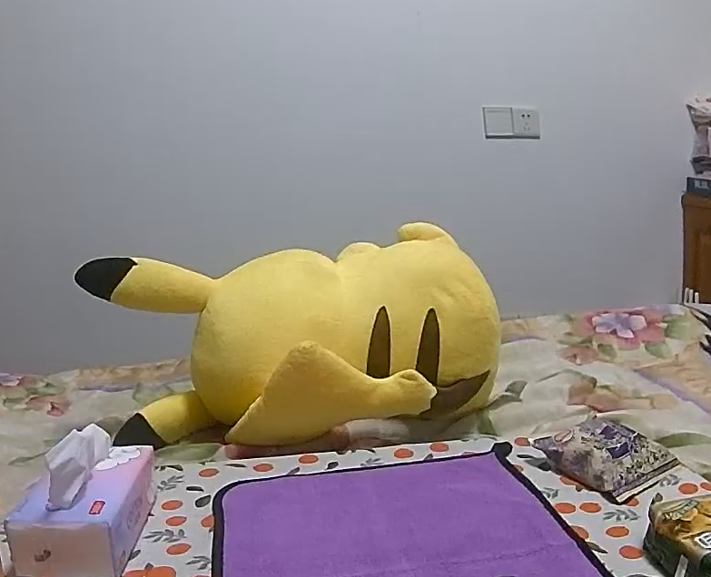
Please verify whether the lens is less than 0.52 m from the bed seen at (608,379).
Answer: No.
From this vantage point, how far off is the purple towel seen at (386,538)?
Answer: About 0.51 m.
Tell me the distance between the camera and the spot at (85,216).
Answer: About 1.72 m.
